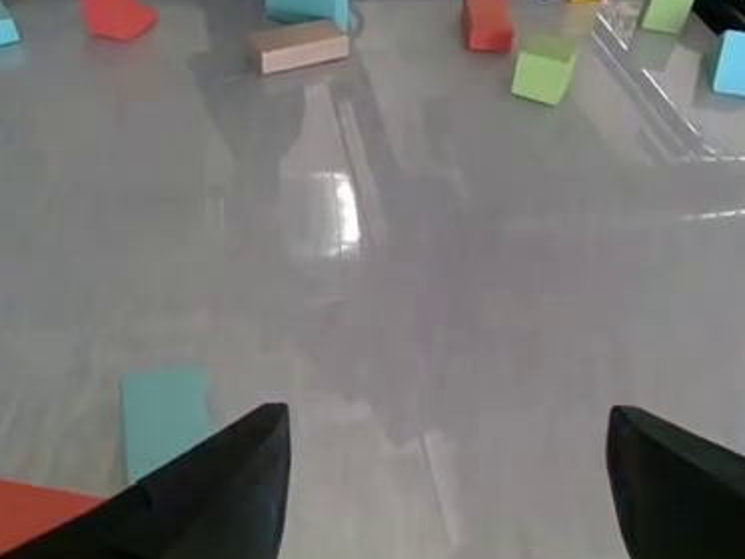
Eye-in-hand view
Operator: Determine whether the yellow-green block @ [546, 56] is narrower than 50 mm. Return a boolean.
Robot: true
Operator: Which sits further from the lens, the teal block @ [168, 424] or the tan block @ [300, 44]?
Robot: It's the tan block.
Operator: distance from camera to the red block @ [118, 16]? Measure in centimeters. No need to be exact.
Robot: Approximately 43 cm.
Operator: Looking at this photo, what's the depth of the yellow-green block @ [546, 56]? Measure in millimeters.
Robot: 397 mm or so.
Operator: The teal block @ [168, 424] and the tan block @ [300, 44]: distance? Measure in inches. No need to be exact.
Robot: Roughly 11 in in a straight line.
